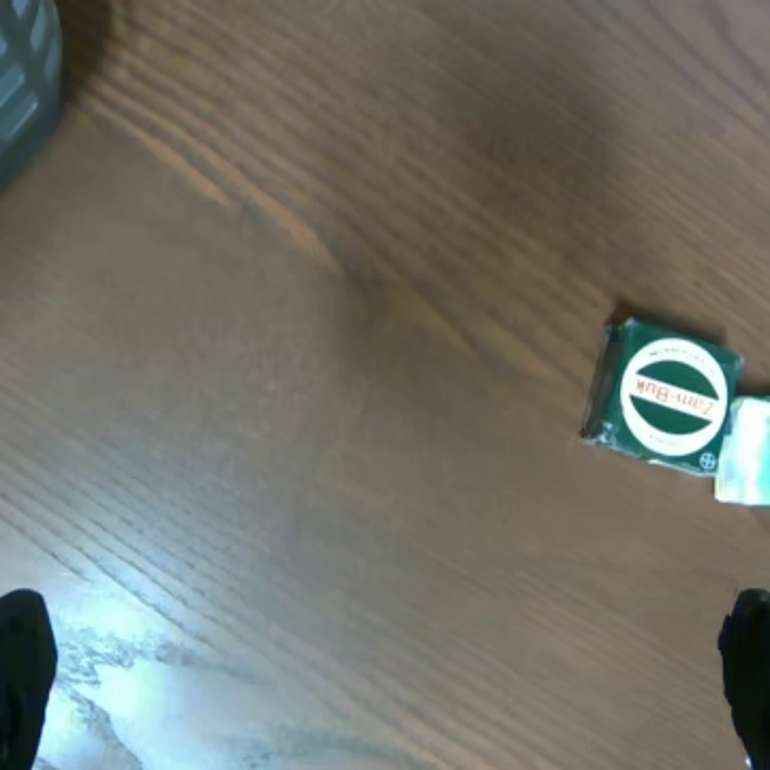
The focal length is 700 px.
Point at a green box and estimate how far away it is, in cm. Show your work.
Pixel: (664, 375)
Edges: (595, 378), (725, 412)
Size in the image = √((725 − 595)² + (412 − 378)²) = 134 px
True size ≈ 6.4 cm
Distance = focal length × true size ÷ size in the image = 700 × 6.4 ÷ 134 = 33.4 cm
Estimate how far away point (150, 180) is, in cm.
32.8
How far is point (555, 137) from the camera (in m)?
0.361
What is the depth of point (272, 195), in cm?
33.6
